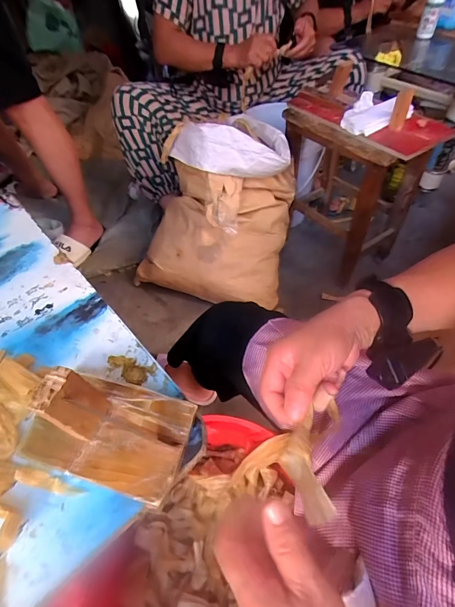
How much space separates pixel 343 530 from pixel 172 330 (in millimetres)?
762

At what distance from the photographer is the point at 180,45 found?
1.012m

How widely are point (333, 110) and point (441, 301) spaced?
694 mm

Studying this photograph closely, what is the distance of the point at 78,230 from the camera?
3.746ft

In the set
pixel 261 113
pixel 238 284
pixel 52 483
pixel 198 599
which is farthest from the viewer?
pixel 261 113

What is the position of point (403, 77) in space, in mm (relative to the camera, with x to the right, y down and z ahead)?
(584, -749, 1124)

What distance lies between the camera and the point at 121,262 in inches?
46.43

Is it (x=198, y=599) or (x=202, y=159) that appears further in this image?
(x=202, y=159)

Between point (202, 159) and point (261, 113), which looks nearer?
point (202, 159)

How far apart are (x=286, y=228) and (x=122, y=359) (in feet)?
2.618

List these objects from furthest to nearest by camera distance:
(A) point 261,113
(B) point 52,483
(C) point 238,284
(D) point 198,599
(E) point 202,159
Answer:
(A) point 261,113 → (C) point 238,284 → (E) point 202,159 → (D) point 198,599 → (B) point 52,483

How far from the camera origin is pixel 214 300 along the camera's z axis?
102.3 cm

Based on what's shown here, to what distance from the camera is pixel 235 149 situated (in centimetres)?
80.9

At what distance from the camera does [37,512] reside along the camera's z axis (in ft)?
0.967

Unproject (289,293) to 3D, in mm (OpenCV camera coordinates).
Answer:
(207, -35, 1131)

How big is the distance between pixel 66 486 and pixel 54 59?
7.179 feet

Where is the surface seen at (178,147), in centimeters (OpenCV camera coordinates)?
(-12.2, -39.2, 85.2)

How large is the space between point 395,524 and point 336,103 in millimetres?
886

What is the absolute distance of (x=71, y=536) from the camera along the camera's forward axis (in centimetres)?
28.0

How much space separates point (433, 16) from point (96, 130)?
4.547 feet

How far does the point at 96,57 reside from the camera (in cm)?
158.1

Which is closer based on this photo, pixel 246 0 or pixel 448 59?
pixel 246 0

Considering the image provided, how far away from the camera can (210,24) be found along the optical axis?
3.336ft
